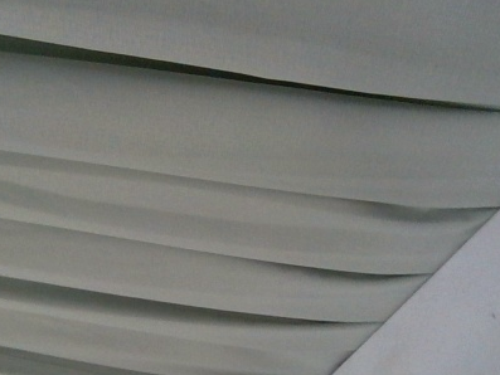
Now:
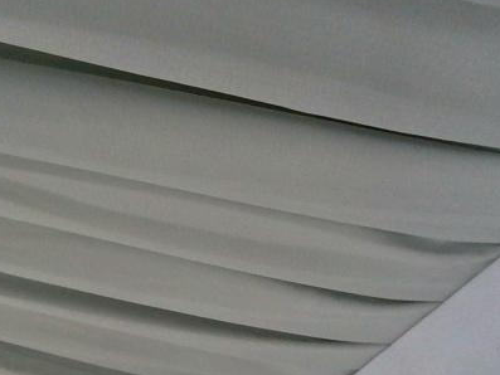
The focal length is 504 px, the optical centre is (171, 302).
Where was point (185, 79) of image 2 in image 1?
[140, 53]
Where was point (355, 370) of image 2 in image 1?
[351, 351]
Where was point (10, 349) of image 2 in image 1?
[1, 350]
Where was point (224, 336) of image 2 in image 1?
[214, 323]
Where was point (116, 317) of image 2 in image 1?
[103, 311]
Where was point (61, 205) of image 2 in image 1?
[32, 197]
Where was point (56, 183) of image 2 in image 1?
[23, 174]
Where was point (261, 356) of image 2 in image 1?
[254, 342]
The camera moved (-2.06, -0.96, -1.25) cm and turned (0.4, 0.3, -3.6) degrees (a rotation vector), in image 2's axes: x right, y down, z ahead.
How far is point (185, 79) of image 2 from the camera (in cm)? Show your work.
Same point in image 1: (140, 53)
Lens distortion: small
Without the rotation = (140, 53) rotated by (-0.4, -0.3, 3.6) degrees = (153, 56)
Disparity in x = 153 − 185 = -32 px
Pixels from centre = 153 − 171 = -18 px
Depth = (focal length × move right − pixels from centre × move ahead) ÷ disparity = (504 × (-2.06) − (-18) × (-1.25)) ÷ (-32) = (-1038.24 − 22.5) ÷ (-32) = -1060.74 ÷ (-32) = 33.1 cm
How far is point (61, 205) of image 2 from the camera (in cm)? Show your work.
Same point in image 1: (32, 197)
Lens distortion: small
Without the rotation = (32, 197) rotated by (-0.4, -0.3, 3.6) degrees = (36, 192)
Disparity in x = 36 − 61 = -25 px
Pixels from centre = 36 − 171 = -135 px
Depth = (focal length × move right − pixels from centre × move ahead) ÷ disparity = (504 × (-2.06) − (-135) × (-1.25)) ÷ (-25) = (-1038.24 − 168.75) ÷ (-25) = -1206.99 ÷ (-25) = 48.3 cm
